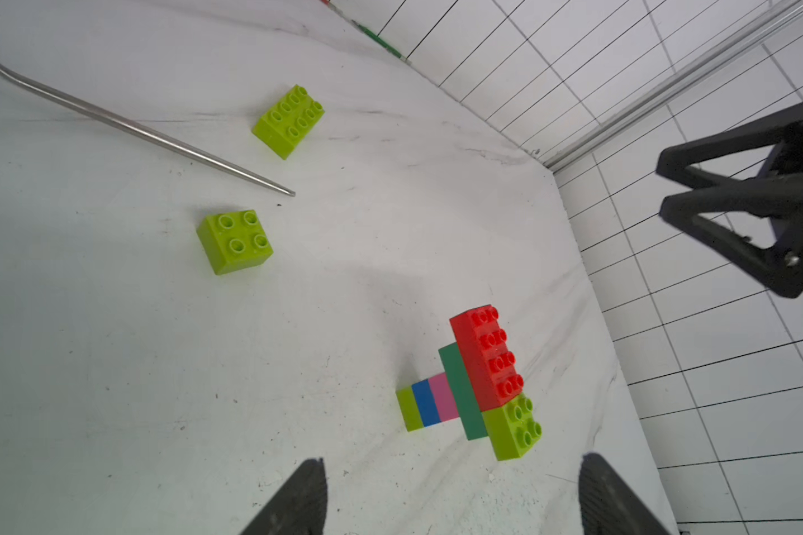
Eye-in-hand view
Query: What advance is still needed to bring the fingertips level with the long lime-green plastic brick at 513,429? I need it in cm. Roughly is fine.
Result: 11 cm
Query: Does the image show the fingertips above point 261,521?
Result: yes
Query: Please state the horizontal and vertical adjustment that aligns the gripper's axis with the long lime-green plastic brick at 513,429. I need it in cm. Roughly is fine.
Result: right 5 cm / down 12 cm
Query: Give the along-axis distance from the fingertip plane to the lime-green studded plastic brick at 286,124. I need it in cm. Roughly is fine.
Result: 27 cm
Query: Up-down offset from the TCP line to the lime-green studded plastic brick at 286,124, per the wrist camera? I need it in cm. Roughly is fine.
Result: up 4 cm
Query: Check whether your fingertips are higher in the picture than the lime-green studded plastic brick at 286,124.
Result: no
